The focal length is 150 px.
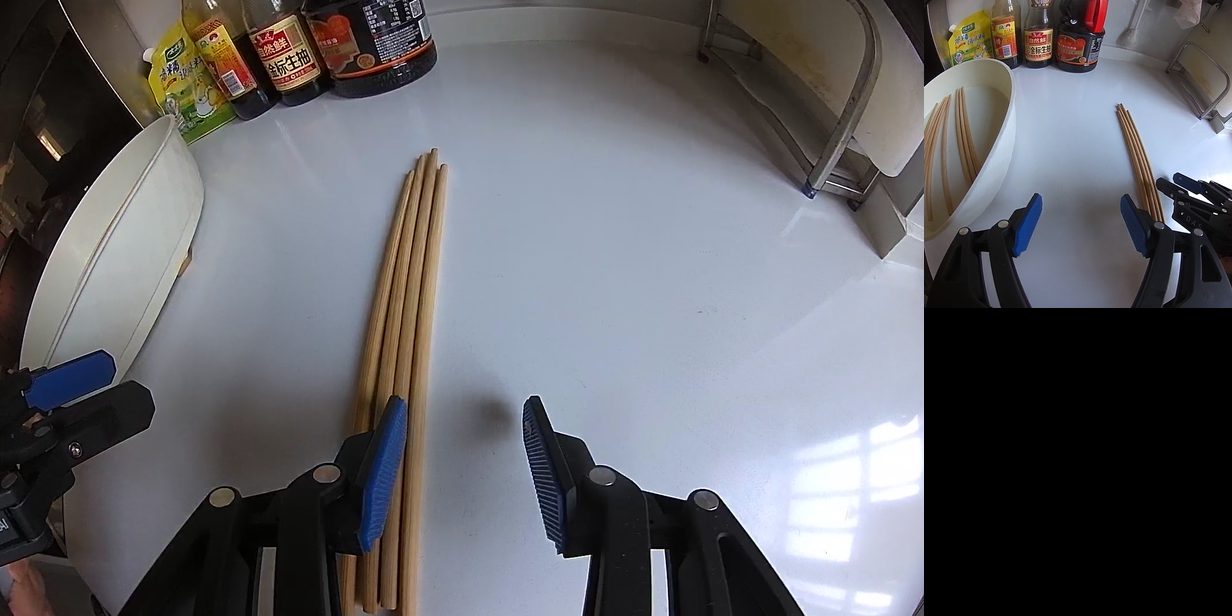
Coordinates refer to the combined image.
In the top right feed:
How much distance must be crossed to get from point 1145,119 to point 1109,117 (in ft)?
0.247

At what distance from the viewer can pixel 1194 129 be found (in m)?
0.273

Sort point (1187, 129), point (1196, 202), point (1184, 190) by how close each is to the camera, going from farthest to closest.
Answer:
point (1187, 129), point (1184, 190), point (1196, 202)

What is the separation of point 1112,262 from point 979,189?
0.170 metres

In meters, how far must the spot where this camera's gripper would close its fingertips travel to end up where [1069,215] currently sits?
0.051

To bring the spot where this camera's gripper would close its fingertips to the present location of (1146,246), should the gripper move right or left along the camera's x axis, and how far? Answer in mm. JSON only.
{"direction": "right", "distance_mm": 34}

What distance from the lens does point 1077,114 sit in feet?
0.758

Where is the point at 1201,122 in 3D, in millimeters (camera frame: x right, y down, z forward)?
(347, -92, 294)

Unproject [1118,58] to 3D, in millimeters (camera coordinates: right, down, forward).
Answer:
(116, -281, 346)

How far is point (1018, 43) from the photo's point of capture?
0.227 metres

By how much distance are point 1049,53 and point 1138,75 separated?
0.232 metres

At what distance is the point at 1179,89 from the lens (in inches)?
13.62

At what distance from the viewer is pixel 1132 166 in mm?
203

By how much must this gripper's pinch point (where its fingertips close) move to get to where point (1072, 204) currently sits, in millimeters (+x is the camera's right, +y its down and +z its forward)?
(-10, 23, 40)

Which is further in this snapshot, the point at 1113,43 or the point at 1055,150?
the point at 1113,43

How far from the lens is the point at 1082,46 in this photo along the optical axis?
222 mm

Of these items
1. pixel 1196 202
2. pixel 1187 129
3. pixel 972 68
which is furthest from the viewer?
pixel 1187 129

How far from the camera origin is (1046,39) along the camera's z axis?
219mm

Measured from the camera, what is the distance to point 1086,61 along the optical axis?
26.2 cm

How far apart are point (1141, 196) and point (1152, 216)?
0.033m

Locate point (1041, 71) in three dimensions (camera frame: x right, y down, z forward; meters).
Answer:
(-0.082, -0.183, 0.277)

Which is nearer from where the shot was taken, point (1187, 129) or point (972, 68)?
point (972, 68)

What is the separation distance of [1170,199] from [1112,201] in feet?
0.335

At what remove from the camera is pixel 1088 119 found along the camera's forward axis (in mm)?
230

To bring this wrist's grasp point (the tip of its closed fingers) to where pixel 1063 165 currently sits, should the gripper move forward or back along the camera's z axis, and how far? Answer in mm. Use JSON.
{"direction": "forward", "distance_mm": 61}

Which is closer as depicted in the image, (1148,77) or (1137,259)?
(1137,259)

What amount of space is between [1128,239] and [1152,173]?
10.4cm
